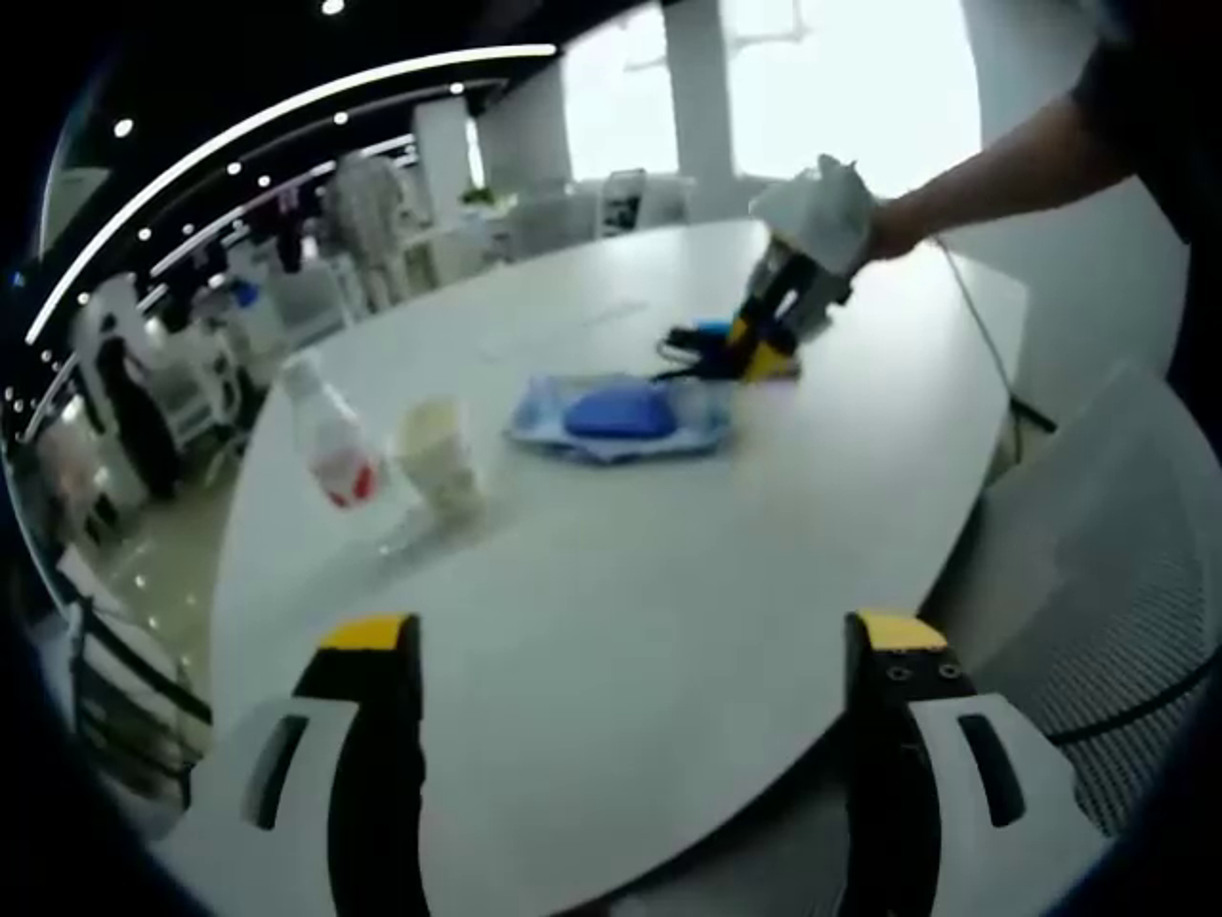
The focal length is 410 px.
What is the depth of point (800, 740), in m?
0.164
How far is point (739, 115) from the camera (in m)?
2.029
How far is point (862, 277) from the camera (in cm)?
77.1
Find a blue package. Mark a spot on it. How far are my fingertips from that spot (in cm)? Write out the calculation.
Where the fingertips would meet: pixel (619, 606), depth ≈ 12.4 cm
Blue package: pixel (625, 409), depth ≈ 39.4 cm
Forward = object depth - fingertip depth = 39.4 - 12.4 = 27.0 cm
Right of the fingertips ≈ 0.1 cm
Down from the fingertips ≈ -9.0 cm
Straight-line distance = √(forward² + right² + down²) = √(27.0² + 0.1² + (-9.0)²) = 28.5 cm
